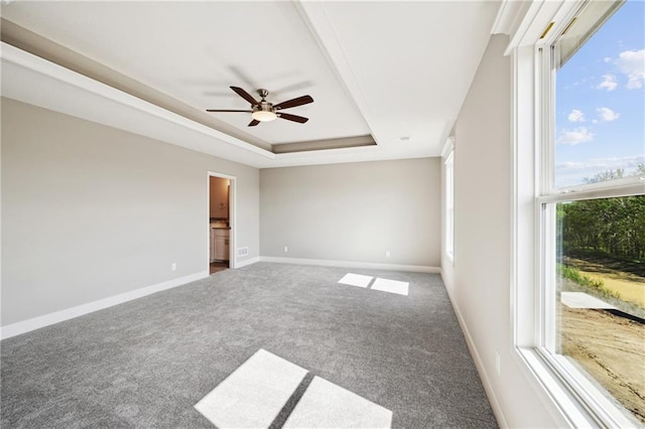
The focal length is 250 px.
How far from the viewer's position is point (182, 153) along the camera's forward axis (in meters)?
4.41

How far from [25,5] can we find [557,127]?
336cm

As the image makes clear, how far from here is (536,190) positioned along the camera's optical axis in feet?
3.92

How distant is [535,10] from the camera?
3.42ft

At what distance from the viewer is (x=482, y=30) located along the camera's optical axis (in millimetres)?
1682

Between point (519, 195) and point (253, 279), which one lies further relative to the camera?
point (253, 279)

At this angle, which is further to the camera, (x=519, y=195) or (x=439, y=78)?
(x=439, y=78)

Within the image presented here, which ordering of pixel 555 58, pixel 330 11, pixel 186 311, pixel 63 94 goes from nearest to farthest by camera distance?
pixel 555 58 < pixel 330 11 < pixel 63 94 < pixel 186 311

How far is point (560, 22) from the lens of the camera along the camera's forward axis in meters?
1.05

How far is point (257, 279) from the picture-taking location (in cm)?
470

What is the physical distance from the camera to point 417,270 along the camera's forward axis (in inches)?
207

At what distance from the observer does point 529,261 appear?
47.9 inches

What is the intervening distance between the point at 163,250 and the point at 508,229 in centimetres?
464

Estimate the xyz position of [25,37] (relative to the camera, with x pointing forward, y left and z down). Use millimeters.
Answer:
(1977, 2384, -1421)

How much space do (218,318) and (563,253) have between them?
3176 mm

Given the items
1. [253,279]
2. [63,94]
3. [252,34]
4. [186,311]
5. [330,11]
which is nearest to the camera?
[330,11]

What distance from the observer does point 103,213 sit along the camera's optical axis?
3.36 meters

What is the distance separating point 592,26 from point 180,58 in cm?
281

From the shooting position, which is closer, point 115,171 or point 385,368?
point 385,368

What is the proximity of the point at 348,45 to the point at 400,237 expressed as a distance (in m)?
4.24

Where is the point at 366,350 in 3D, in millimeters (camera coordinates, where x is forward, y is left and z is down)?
(2275, -405, 1263)

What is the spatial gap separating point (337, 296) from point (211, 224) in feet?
13.5

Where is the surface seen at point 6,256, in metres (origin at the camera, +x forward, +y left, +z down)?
(2.57, 3.30, 0.44)
